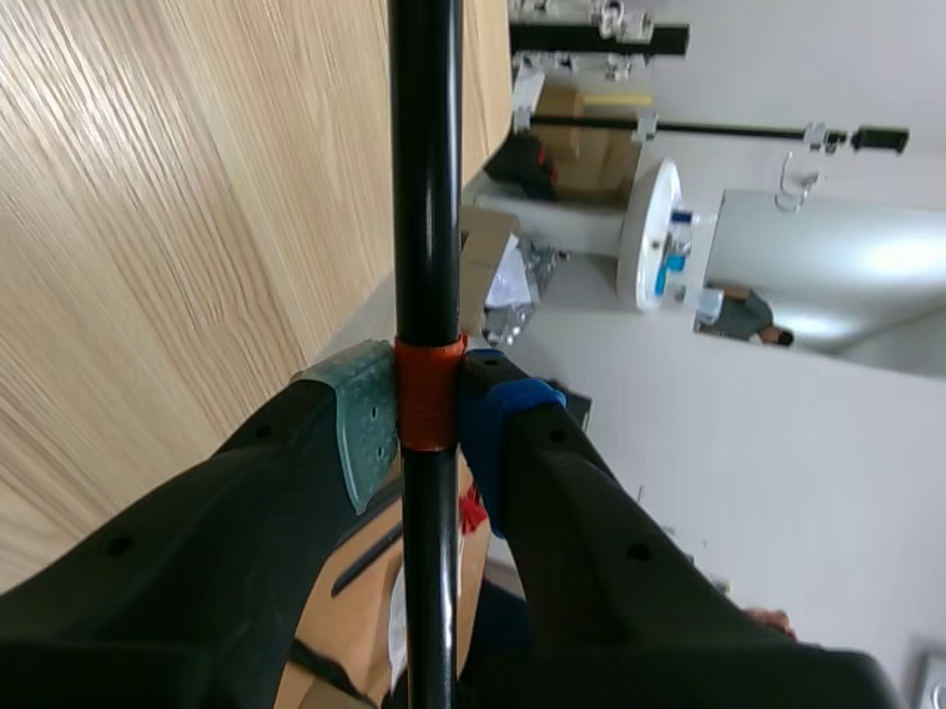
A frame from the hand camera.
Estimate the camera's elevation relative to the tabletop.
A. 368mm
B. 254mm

B

